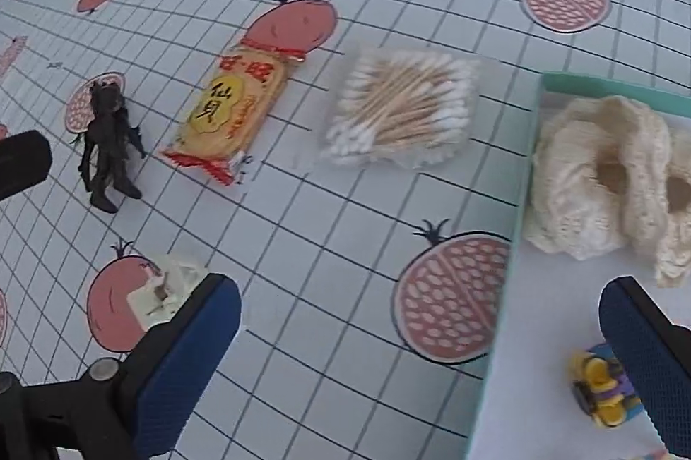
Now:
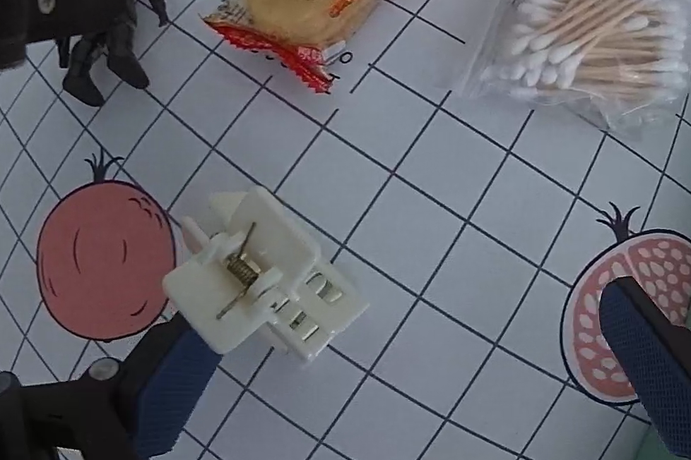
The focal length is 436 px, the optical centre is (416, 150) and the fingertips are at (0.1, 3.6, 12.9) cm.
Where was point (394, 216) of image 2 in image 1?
[280, 251]
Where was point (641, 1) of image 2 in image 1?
[427, 70]
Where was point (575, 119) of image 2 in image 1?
[394, 167]
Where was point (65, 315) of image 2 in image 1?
[107, 341]
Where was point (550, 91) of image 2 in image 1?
[359, 155]
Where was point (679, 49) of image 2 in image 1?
[458, 97]
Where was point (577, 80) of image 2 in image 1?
[377, 143]
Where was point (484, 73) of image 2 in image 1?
[321, 153]
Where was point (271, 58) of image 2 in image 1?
[202, 169]
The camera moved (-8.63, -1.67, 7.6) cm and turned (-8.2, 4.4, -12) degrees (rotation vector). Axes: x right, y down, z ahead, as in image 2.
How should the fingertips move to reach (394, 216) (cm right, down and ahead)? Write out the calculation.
Match in image 1: (280, 251)
Lens distortion: small
With the camera's turn undone = (280, 251) rotated by (8.2, -4.4, 12) degrees = (233, 155)
Parallax in x = 233 - 394 = -161 px
Pixels from centre = 233 - 416 = -183 px
Depth = (focal length * move right - pixels from centre * move ahead) / parallax = (436 * (-8.63) - (-183) * 7.6) / (-161) = (-3762.68 - (-1390.8)) / (-161) = -2371.88 / (-161) = 14.7 cm
Right of the camera = (x - centre x) * depth / focal length = (394 - 416) * 14.7 / 436 = -0.7 cm
Down from the camera = (y - centre y) * depth / focal length = (216 - 150) * 14.7 / 436 = 2.2 cm
Offset = (right, down, depth) - fingertips = (-0.7, 2.2, 14.7) - (0.1, 3.6, 12.9) = (-0.8, -1.4, 1.8) cm
Would the fingertips close on that exact spot? no
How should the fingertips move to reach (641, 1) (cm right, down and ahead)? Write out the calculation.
Match in image 1: (427, 70)
Lens distortion: too large to triangulate
Estimated depth: about 14.5 cm
Right of the camera: about 8.7 cm
Down from the camera: about -5.7 cm
Offset = (right, down, depth) - fingertips = (8.7, -5.7, 14.5) - (0.1, 3.6, 12.9) = (8.6, -9.3, 1.6) cm
Would the fingertips close on that exact spot? no
